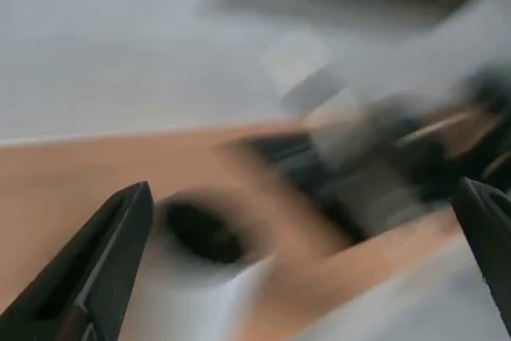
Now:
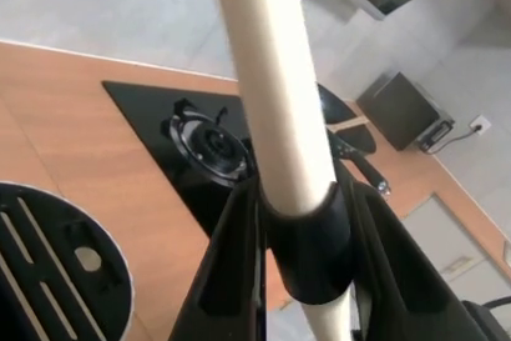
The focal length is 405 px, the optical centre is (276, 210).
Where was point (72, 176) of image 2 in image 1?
hidden
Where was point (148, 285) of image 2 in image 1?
[252, 280]
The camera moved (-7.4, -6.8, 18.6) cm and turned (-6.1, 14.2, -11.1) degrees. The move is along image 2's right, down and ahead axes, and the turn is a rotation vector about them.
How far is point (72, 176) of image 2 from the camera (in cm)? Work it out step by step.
In image 1: hidden, so can't triangulate
Depth ≈ 50.4 cm
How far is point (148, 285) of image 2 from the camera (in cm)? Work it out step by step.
In image 1: (252, 280)
Lens distortion: small
Corrected for the turn = (252, 280) rotated by (6.1, -14.2, 11.1) degrees = (139, 223)
Disparity in y = 223 - 285 = -62 px
Pixels from centre = 223 - 210 = 13 px
Depth = (focal length × move down - pixels from centre × move ahead) / disparity = (405 × (-6.8) - 13 × 18.6) / (-62) = (-2754 - 241.8) / (-62) = -2995.8 / (-62) = 48.3 cm
